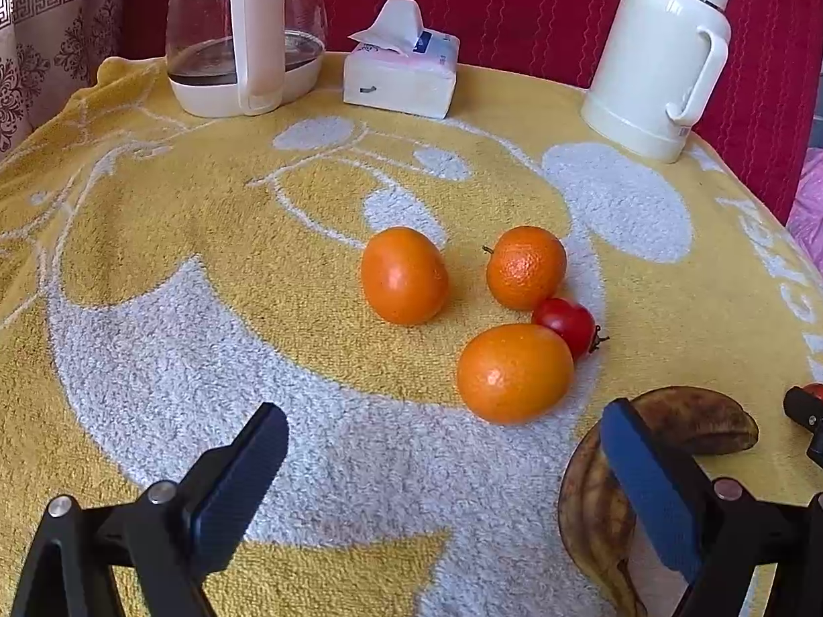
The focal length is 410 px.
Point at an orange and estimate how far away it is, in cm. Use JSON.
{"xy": [513, 371], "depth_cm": 13.6}
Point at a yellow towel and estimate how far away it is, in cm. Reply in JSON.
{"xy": [151, 271], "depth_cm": 16.8}
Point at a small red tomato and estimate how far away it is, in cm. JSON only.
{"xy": [557, 314], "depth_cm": 16.8}
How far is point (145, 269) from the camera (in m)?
0.17
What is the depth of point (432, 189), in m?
0.24
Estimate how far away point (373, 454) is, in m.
0.14
